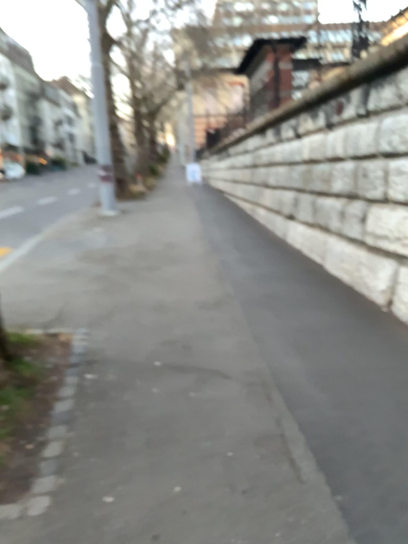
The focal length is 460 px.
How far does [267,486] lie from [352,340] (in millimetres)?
1754

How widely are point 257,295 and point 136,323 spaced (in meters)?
1.31

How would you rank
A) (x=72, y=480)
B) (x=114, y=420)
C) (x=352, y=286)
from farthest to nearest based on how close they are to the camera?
(x=352, y=286)
(x=114, y=420)
(x=72, y=480)

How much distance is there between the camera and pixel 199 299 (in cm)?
467

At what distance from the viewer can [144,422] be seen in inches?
104

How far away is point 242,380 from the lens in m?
3.05

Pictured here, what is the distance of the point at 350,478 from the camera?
211cm

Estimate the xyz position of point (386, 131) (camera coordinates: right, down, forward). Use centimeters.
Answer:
(174, -127, 438)

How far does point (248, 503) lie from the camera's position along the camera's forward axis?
2012 mm

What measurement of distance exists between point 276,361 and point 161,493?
143 centimetres

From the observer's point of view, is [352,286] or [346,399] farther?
[352,286]

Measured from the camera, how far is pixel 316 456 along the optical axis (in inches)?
88.7

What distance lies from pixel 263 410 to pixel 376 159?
3.00m

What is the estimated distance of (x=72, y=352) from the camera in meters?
3.62

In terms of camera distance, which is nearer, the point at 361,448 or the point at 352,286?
the point at 361,448

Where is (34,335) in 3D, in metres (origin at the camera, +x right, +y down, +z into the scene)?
(-1.44, 0.60, 3.94)

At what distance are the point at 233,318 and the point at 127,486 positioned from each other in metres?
2.14

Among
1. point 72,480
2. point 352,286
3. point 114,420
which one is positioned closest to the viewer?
point 72,480

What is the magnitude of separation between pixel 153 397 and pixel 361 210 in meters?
3.03

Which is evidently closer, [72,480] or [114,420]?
[72,480]

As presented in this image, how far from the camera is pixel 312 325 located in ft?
12.9

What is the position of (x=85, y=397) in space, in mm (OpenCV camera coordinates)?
(-762, 847, 2977)

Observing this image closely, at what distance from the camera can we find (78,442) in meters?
2.54
